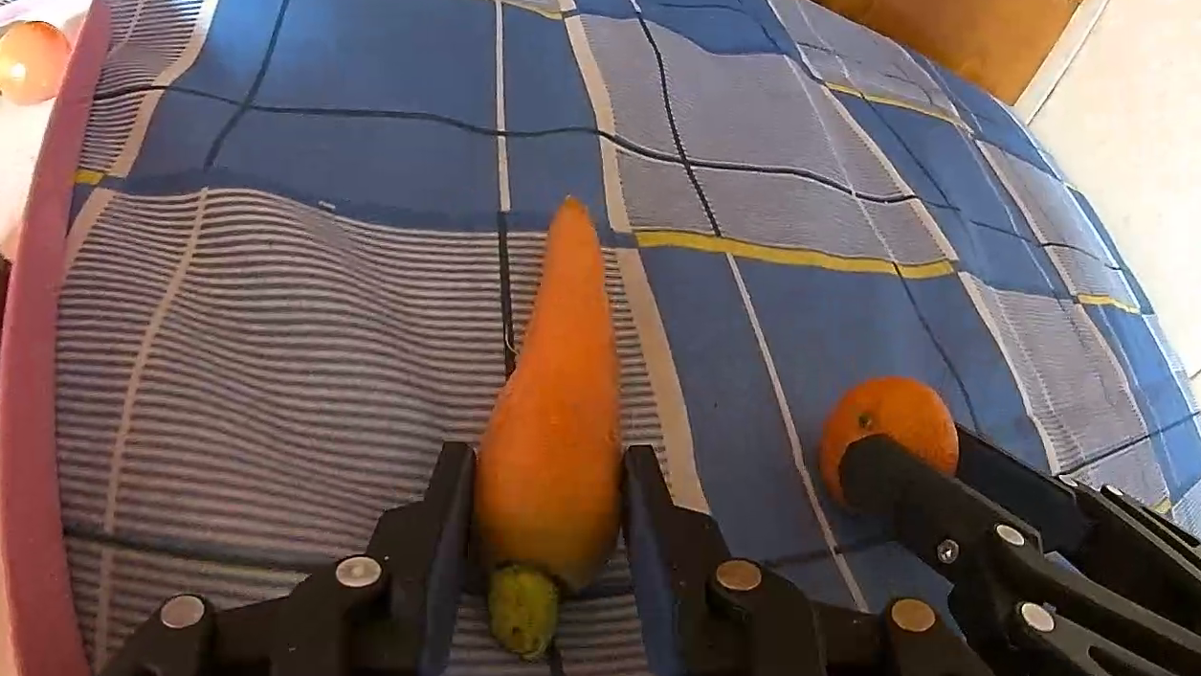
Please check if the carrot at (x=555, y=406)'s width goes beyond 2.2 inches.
No.
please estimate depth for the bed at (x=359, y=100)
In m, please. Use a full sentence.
Relative to the camera, the bed at (x=359, y=100) sits at a depth of 0.203 metres.
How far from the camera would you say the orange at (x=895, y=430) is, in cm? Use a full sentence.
From the lens, the orange at (x=895, y=430) is about 12.5 centimetres away.
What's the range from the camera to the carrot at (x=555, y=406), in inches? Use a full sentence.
The carrot at (x=555, y=406) has a depth from the camera of 4.7 inches.
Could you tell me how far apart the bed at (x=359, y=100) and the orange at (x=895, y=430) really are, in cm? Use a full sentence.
Between the bed at (x=359, y=100) and the orange at (x=895, y=430), the distance is 20.5 centimetres.
